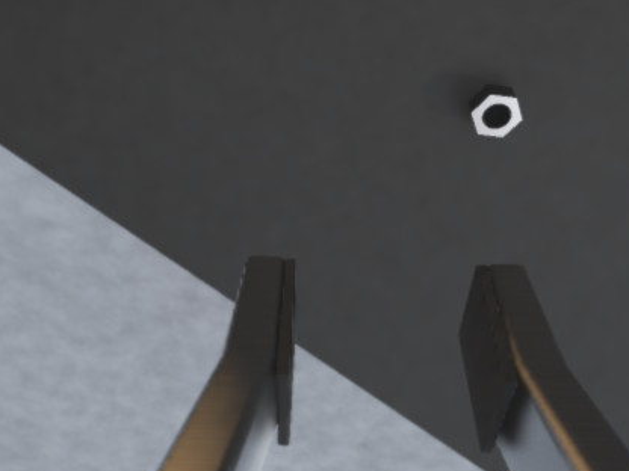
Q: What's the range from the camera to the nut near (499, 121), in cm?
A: ~19.1 cm
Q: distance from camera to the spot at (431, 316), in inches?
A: ~9.8 in
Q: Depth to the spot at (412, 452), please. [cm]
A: ~171.3 cm
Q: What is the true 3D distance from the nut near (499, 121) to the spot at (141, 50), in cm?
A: ~10.6 cm
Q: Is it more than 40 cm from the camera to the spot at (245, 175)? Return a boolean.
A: false
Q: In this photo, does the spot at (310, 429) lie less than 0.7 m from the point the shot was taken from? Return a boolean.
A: false
